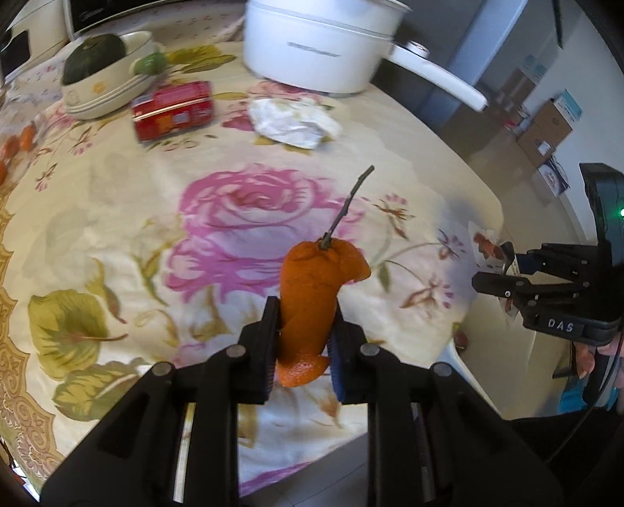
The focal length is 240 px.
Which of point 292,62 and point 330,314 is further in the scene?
point 292,62

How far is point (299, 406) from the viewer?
0.143m

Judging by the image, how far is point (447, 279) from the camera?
214mm

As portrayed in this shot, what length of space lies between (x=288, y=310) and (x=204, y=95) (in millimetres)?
214

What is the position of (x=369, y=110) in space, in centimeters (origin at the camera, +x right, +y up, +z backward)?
(8.8, 21.1, -31.0)

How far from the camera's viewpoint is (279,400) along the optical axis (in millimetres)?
142

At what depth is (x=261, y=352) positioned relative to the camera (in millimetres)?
78

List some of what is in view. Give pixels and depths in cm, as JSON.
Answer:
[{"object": "orange peel", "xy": [312, 295], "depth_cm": 9.8}]

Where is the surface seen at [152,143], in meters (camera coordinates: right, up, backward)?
(-0.165, 0.114, -0.196)

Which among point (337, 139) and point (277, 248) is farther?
point (337, 139)

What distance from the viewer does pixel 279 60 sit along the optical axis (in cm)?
23.8

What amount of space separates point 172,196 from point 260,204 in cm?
7.9

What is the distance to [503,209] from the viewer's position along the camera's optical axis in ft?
2.746

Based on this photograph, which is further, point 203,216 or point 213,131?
point 213,131

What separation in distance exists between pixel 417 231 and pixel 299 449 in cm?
21.9

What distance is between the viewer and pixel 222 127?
0.225 metres

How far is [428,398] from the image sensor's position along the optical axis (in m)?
0.062

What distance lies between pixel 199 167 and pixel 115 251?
0.354 ft
